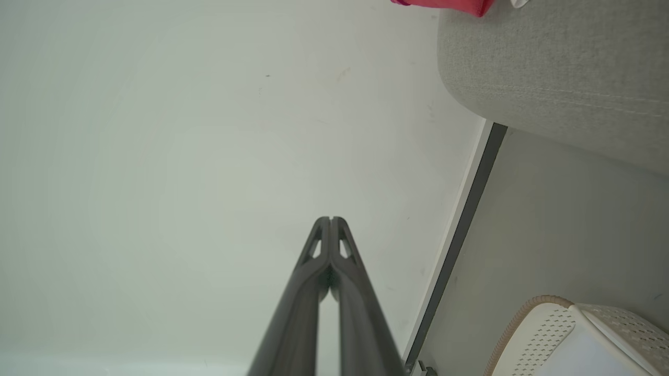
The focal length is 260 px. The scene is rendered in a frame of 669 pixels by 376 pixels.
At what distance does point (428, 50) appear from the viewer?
544 mm

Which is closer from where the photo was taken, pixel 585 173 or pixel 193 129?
pixel 585 173

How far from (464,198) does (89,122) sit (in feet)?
3.148

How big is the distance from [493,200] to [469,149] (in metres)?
0.168

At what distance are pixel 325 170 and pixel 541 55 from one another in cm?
50.7

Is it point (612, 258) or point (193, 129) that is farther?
point (193, 129)

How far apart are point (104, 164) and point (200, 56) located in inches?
14.59

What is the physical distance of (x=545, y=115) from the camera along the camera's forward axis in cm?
20.5

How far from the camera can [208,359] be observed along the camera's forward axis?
37.59 inches

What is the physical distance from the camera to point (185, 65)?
537 millimetres

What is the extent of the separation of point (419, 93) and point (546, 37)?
17.41 inches

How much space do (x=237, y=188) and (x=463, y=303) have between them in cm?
76.0

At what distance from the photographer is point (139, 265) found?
75.5 cm

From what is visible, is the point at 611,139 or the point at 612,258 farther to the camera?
the point at 612,258

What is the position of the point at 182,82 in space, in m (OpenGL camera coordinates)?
(-0.329, 0.279, -0.552)

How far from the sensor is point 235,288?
81.2 cm

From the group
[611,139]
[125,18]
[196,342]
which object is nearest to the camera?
[611,139]

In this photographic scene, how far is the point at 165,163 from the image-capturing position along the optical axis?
0.628 meters

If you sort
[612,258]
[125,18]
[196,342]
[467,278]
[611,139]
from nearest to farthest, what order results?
1. [611,139]
2. [612,258]
3. [125,18]
4. [467,278]
5. [196,342]

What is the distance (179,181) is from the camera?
0.652 meters

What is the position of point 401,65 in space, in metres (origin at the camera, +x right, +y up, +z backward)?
(0.151, 0.317, -0.554)

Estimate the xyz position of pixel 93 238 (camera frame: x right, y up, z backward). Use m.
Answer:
(-0.682, -0.087, -0.708)

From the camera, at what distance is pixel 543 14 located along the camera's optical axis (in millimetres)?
165
